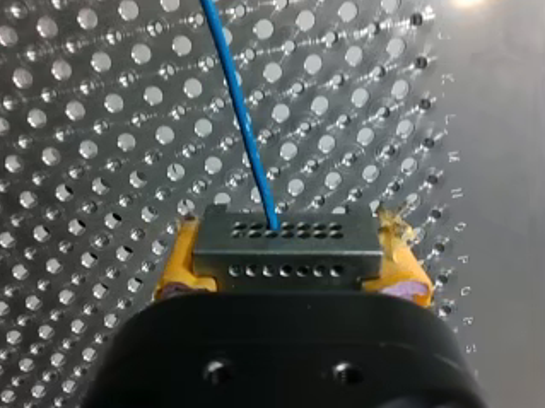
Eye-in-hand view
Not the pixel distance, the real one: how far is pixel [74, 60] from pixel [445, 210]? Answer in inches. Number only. 8.1
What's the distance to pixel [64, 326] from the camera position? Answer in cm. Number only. 30.5
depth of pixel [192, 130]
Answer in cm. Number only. 26.4
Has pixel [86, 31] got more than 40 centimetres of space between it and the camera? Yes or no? No.
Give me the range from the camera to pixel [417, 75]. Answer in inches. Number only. 9.9
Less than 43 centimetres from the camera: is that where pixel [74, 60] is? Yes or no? Yes.
